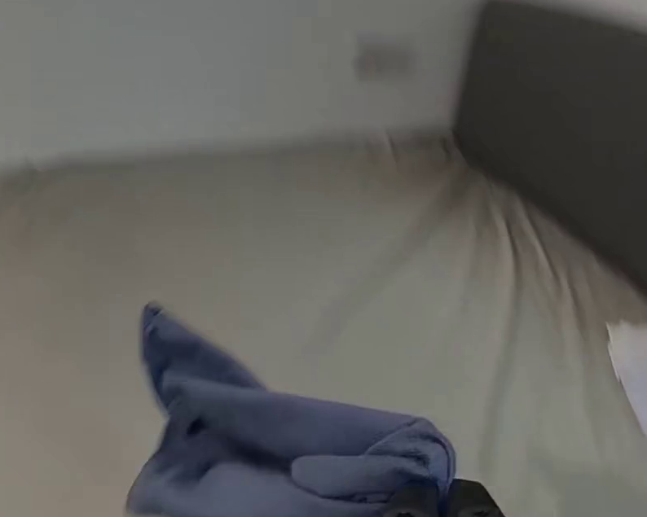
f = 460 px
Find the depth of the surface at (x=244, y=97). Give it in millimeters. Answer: Roughly 1196 mm.
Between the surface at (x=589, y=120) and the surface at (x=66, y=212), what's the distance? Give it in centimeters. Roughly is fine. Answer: My estimate is 112 cm.
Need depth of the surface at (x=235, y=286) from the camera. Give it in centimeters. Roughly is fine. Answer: Roughly 75 cm from the viewpoint.
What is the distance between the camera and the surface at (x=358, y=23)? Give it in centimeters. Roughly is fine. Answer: Somewhere near 115 cm.
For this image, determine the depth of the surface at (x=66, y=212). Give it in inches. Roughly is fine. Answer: Close to 37 in.
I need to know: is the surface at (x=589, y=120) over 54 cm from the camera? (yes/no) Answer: Yes.
